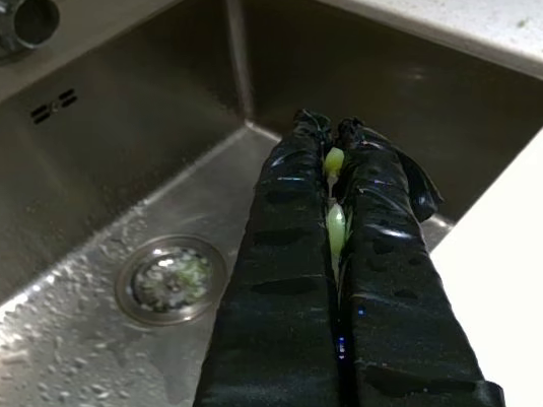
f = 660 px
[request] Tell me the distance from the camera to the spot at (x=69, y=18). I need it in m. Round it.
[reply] 0.67 m
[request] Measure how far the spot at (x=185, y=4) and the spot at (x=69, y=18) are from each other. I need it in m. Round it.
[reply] 0.12 m
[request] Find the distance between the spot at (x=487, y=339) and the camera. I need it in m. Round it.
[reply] 0.36 m
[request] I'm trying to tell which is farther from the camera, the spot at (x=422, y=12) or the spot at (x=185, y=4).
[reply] The spot at (x=185, y=4)
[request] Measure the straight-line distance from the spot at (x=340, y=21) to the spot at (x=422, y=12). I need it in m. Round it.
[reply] 0.09 m
